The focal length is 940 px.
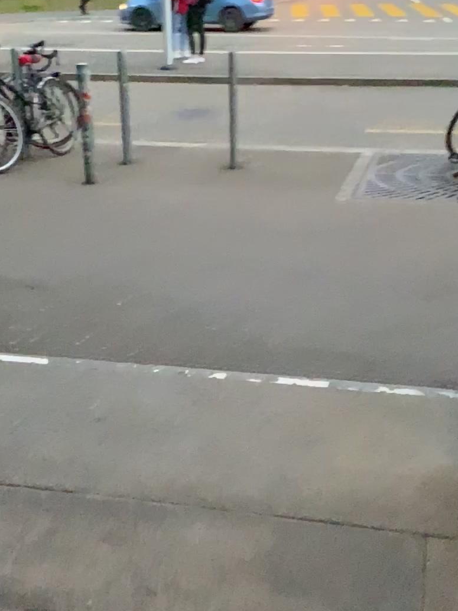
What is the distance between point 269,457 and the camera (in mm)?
2856

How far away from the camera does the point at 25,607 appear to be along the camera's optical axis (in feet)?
7.06

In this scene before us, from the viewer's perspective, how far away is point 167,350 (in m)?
4.09

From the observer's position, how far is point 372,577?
2263 mm

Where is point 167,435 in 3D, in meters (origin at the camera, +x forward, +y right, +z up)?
(3.01, -0.20, -0.42)

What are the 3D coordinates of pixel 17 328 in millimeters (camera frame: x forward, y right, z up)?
(4324, -980, -107)

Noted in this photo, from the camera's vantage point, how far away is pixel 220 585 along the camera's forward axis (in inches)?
88.1

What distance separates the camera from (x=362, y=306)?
463 centimetres

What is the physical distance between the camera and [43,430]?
9.96ft

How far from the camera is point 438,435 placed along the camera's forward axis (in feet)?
9.75

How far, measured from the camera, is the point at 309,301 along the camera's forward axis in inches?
185
